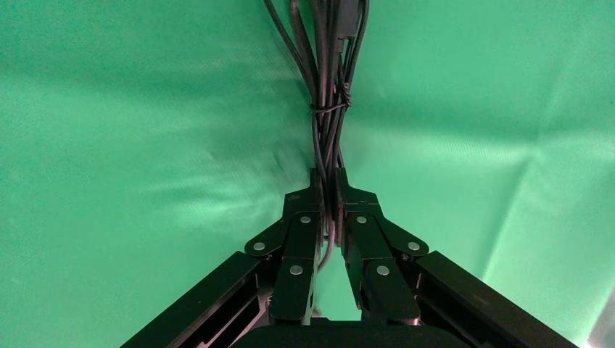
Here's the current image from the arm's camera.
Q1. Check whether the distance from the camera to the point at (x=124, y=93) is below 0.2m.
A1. yes

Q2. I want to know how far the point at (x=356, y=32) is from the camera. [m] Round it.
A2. about 0.14m

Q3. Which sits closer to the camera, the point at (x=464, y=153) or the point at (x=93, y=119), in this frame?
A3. the point at (x=93, y=119)

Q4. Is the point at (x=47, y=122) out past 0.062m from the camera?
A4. yes

